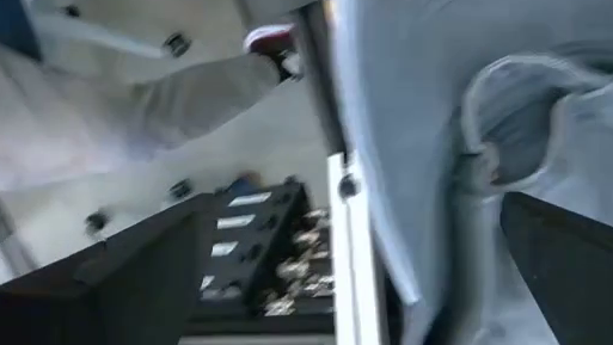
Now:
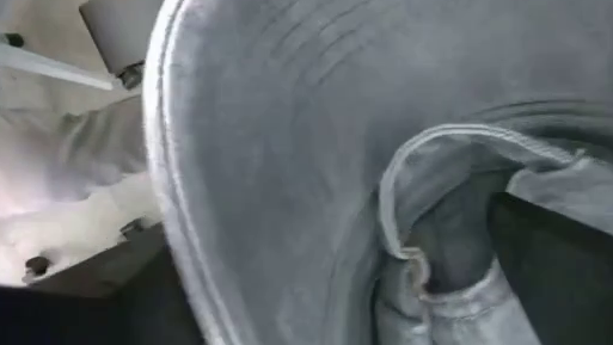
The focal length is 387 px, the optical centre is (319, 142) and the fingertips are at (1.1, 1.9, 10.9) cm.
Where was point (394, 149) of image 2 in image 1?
[476, 73]
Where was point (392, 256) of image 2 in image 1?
[470, 151]
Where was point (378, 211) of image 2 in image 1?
[461, 119]
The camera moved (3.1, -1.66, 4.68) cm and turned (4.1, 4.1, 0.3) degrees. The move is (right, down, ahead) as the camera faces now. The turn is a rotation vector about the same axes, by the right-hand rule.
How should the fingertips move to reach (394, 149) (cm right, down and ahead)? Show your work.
Match in image 1: (476, 73)
Lens distortion: small
Without the rotation = (476, 73) rotated by (-4.1, -4.1, -0.3) degrees = (443, 102)
Shift in x = 443 - 394 = 49 px
Pixels from centre = 443 - 319 = 124 px
Depth = (focal length * move right - pixels from centre * move ahead) / shift = (387 * 3.1 - 124 * 4.68) / 49 = (1199.7 - 580.32) / 49 = 619.38 / 49 = 12.6 cm
Right of the camera = (x - centre x) * depth / focal length = (394 - 319) * 12.6 / 387 = 2.4 cm
Down from the camera = (y - centre y) * depth / focal length = (149 - 142) * 12.6 / 387 = 0.2 cm
From the fingertips = (right, down, depth) - fingertips = (2.4, 0.2, 12.6) - (1.1, 1.9, 10.9) = (1.3, -1.7, 1.7) cm
Between the fingers? no
